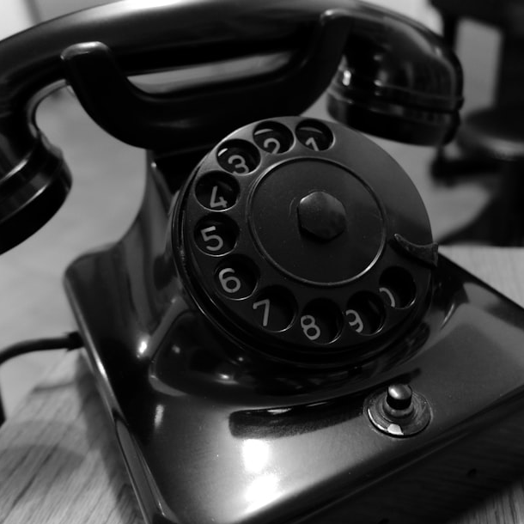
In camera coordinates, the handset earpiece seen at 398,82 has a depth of 354 millimeters.
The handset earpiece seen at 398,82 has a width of 57 millimeters.
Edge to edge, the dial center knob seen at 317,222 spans 45 millimeters.
